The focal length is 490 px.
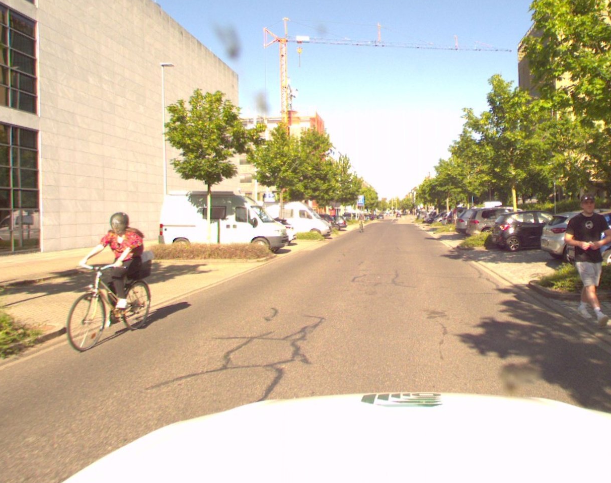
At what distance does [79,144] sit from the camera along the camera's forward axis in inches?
1037

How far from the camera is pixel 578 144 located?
30.3m

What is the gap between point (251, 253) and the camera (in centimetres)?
1821

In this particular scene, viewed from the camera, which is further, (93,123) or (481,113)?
(93,123)

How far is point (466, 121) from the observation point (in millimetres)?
19488

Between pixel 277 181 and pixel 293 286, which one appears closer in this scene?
pixel 293 286

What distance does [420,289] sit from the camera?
371 inches

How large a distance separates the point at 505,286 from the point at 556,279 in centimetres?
118

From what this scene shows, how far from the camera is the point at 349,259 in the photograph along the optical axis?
53.9 ft

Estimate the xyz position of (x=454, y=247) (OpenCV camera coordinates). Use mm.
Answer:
(6611, 275, 20668)

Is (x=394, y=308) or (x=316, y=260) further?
(x=316, y=260)

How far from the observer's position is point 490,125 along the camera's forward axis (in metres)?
19.4

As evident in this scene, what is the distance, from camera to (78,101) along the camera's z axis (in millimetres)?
26319

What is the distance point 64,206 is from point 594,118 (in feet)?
77.9

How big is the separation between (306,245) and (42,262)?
11801mm

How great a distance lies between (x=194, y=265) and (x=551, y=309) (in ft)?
39.9

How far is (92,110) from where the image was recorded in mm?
27392

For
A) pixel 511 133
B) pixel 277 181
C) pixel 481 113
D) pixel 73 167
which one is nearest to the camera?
pixel 511 133

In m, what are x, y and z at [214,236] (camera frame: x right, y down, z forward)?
(-3.44, -0.25, 20.55)

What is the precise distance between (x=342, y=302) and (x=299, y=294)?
52.4 inches

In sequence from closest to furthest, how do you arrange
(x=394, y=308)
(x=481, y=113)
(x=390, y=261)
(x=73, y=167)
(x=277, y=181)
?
(x=394, y=308)
(x=390, y=261)
(x=481, y=113)
(x=73, y=167)
(x=277, y=181)

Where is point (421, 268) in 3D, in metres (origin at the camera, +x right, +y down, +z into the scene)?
(3.20, 0.72, 12.90)

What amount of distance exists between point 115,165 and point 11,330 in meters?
24.1
